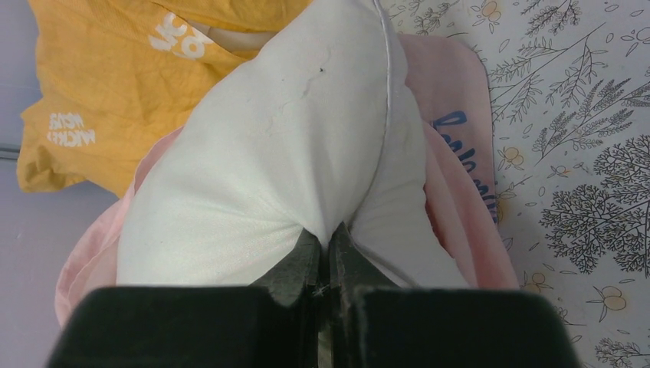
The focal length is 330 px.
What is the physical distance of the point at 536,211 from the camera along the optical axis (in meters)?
0.25

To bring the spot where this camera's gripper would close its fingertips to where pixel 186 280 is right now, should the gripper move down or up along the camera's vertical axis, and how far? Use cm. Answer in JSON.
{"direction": "down", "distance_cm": 2.3}

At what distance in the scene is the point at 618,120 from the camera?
0.22 metres

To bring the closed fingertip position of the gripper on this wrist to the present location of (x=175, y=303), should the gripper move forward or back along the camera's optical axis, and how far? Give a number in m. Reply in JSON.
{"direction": "back", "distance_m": 0.116}

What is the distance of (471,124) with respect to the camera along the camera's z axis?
0.928 ft

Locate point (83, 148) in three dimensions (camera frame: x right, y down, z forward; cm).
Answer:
(-39.7, -6.4, 53.1)

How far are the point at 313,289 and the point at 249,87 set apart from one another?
0.362 ft

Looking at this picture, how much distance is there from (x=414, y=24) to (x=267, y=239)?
0.998 feet

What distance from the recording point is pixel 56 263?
71.6 centimetres

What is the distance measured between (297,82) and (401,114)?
50mm

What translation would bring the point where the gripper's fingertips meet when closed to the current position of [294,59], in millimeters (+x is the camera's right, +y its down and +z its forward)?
(-15, -78, 3)

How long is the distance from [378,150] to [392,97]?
0.092 ft

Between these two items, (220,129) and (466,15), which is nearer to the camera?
(220,129)

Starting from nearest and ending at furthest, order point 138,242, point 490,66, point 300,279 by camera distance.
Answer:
point 300,279 < point 138,242 < point 490,66

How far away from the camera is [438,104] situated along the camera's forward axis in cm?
29.5

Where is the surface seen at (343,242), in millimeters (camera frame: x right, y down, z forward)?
(5, 19, 112)

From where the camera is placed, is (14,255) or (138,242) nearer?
(138,242)

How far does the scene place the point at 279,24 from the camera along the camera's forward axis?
0.41m

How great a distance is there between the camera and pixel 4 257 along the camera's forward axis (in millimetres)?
666

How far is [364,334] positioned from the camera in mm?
32

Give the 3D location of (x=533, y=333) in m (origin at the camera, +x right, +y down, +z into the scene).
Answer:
(0.019, 0.014, 0.031)

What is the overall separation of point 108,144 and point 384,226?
525 millimetres

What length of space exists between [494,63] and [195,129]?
25.0cm

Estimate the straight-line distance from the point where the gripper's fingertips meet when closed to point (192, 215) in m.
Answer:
0.06

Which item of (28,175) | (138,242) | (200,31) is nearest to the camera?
(138,242)

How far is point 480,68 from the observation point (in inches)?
11.26

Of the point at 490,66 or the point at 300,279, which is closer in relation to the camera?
the point at 300,279
